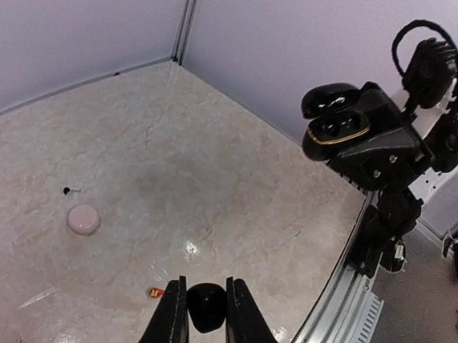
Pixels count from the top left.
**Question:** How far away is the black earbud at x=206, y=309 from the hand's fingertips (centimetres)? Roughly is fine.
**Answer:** 1 centimetre

